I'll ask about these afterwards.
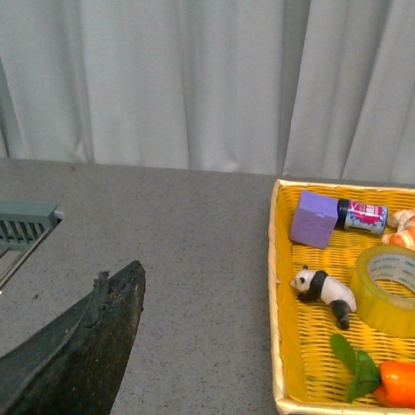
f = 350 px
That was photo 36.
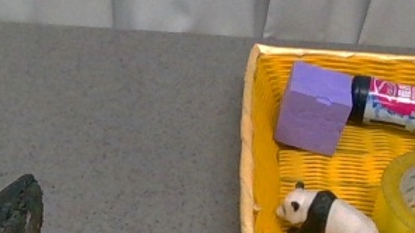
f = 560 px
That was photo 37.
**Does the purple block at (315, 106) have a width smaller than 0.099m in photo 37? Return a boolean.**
true

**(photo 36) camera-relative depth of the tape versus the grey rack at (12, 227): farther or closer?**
closer

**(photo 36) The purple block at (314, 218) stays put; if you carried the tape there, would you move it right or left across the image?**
left

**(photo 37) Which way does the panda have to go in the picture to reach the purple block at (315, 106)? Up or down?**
up

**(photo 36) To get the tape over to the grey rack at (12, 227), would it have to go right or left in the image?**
left

